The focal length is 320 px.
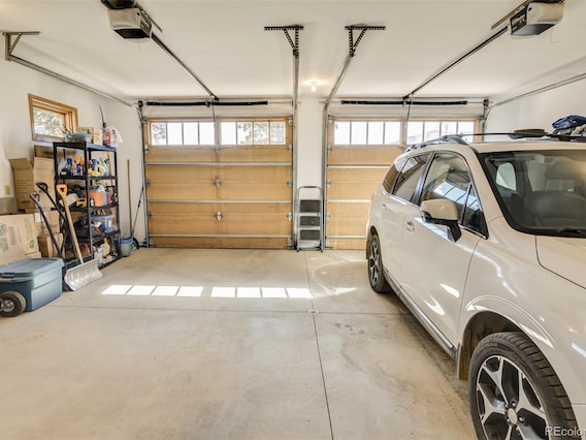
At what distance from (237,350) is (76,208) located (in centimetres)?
349

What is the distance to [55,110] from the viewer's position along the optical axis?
4631mm

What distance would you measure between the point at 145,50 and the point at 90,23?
69cm

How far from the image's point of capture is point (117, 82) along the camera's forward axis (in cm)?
474

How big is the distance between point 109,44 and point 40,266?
248 cm

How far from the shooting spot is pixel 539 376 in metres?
1.21

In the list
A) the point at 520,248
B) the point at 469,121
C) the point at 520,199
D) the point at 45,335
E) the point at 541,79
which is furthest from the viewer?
the point at 469,121

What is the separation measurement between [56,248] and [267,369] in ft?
11.2

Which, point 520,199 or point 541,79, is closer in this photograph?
point 520,199

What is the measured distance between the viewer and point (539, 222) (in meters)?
1.62

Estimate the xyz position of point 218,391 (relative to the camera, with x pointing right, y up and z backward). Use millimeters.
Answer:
(-480, -1099, -2025)

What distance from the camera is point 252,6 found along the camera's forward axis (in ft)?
8.71

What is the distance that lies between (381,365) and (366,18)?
2907 millimetres

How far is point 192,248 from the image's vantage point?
20.2 feet

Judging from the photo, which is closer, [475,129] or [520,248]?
[520,248]

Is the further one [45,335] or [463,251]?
[45,335]

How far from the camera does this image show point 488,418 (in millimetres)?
1521

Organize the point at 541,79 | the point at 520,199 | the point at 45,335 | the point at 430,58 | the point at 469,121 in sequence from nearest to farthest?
the point at 520,199 → the point at 45,335 → the point at 430,58 → the point at 541,79 → the point at 469,121

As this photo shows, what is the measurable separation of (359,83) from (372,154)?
1464 mm

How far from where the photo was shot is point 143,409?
1.86m

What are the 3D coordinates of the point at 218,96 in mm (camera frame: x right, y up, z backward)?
(-1348, 2212, -5681)

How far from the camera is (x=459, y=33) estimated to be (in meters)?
3.19

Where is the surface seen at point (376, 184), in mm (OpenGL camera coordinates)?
(1542, 664, -6018)
